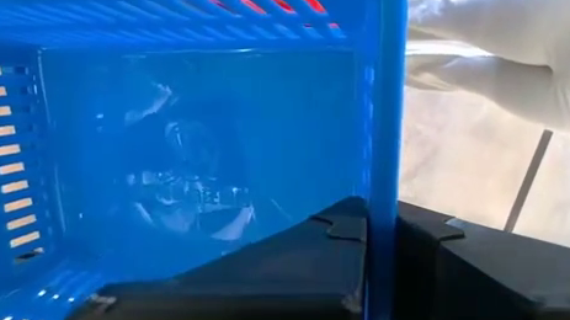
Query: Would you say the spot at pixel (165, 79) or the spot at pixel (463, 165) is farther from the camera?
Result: the spot at pixel (463, 165)
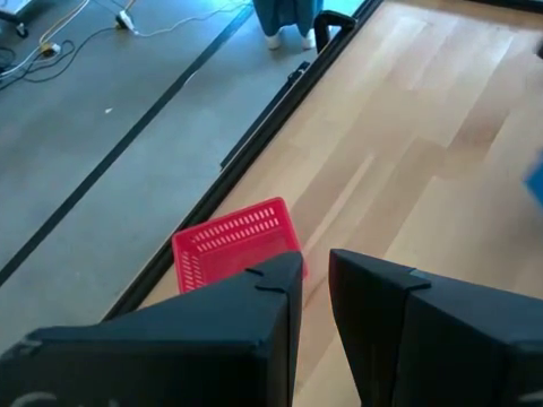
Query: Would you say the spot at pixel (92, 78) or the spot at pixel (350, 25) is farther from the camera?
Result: the spot at pixel (92, 78)
